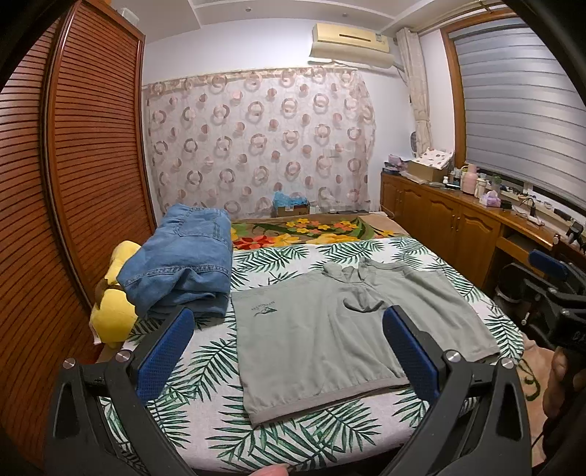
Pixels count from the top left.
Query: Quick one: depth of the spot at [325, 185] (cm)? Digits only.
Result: 214.2
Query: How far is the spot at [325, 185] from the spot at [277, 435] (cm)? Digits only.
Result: 215.8
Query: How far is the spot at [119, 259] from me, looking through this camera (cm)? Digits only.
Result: 56.2
